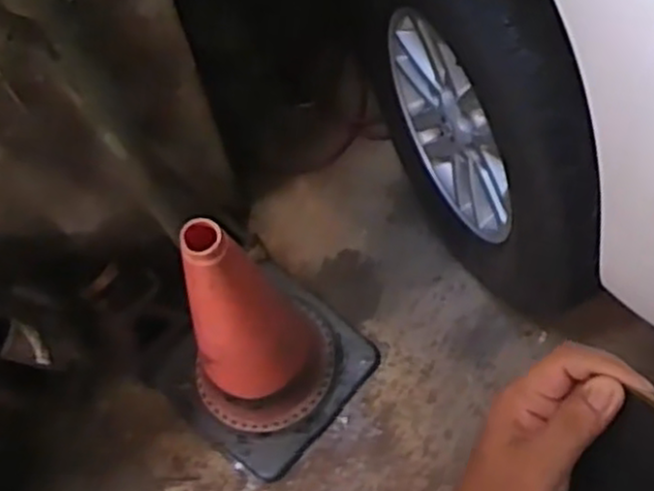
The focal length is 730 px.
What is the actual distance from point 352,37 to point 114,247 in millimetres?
790

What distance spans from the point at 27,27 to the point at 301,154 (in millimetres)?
1037

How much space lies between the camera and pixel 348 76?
1.876 metres

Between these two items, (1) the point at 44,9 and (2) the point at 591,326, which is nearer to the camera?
(1) the point at 44,9

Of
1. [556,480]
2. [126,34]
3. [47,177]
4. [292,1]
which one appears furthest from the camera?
[292,1]

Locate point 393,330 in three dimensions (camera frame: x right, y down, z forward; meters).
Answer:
(0.154, 0.192, 1.651)

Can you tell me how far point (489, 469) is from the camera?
369 mm

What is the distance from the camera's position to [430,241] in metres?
1.661

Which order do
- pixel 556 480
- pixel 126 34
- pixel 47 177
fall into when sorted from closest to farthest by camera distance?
1. pixel 556 480
2. pixel 126 34
3. pixel 47 177

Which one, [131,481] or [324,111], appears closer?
[131,481]

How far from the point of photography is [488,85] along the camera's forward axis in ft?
3.545

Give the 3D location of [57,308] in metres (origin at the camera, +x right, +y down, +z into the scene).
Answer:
(-0.531, 0.126, 1.532)

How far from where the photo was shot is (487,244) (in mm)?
1495

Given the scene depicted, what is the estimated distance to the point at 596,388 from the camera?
349 mm

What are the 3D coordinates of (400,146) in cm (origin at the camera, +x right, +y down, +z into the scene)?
(17.2, -22.7, 168.0)

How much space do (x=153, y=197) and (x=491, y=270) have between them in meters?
0.685

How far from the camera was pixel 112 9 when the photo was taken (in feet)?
3.258

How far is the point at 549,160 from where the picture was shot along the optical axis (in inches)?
41.26

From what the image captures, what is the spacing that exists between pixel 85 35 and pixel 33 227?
55.8cm

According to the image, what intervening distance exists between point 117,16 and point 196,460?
0.943m

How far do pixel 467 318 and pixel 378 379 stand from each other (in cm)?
23.7

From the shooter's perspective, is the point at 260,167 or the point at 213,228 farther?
the point at 260,167

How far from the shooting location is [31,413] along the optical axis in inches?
60.44
